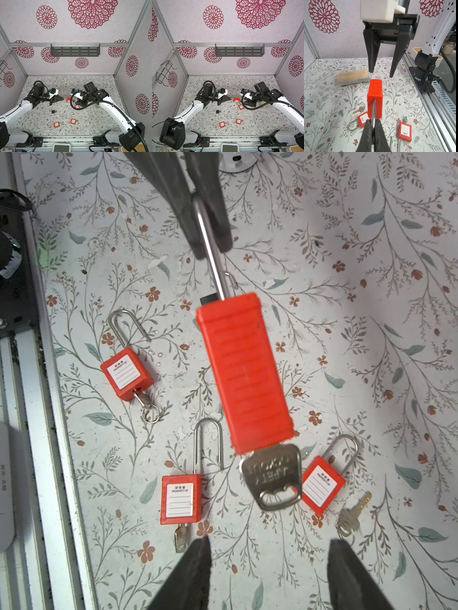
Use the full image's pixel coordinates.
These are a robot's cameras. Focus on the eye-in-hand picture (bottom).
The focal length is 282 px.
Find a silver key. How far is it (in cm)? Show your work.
Location: (273, 482)
Endpoints: (247, 485), (301, 470)
Size in the image = √((301 − 247)² + (485 − 470)²) = 56 px
True size ≈ 2.0 cm
Distance from the camera = focal length × true size ÷ size in the image = 282 × 2.0 ÷ 56 = 10.1 cm
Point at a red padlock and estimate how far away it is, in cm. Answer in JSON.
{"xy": [244, 378], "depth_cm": 8.7}
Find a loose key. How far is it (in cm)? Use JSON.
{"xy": [351, 517], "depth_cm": 30.4}
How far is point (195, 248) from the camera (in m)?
0.100
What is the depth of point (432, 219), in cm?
40.0
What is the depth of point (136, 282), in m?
0.370
